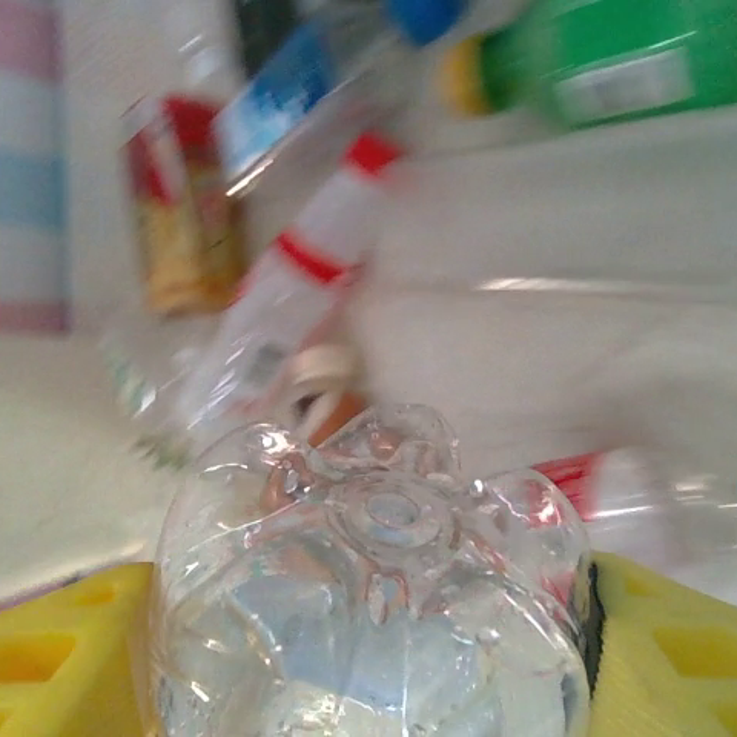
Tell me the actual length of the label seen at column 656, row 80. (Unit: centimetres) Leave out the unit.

3.8

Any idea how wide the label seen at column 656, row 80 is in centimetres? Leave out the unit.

1.5

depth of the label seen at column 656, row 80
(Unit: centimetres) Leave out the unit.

17.6

